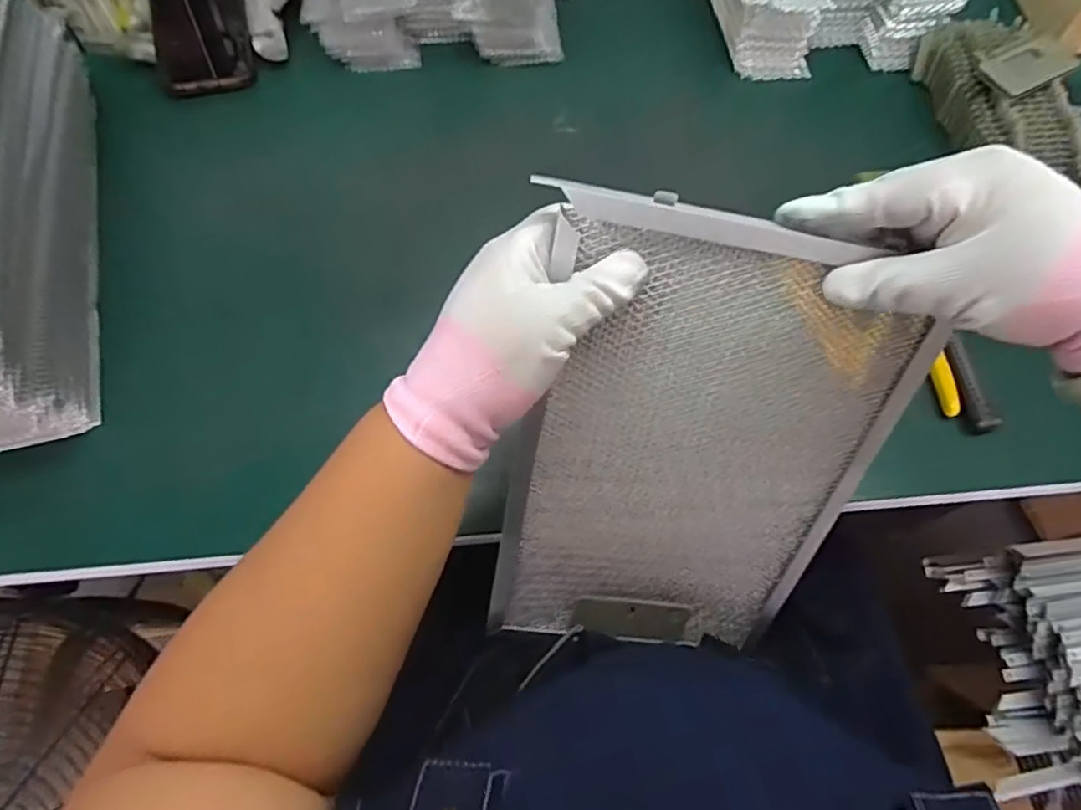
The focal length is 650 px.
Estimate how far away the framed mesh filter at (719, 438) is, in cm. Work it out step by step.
Opposite edges: (669, 191), (669, 640)
Actual size ≈ 27.1 cm
Size in the image = 640 - 191 = 449 px
Distance from the camera = focal length × actual size / size in the image = 650 × 27.1 / 449 = 39.2 cm
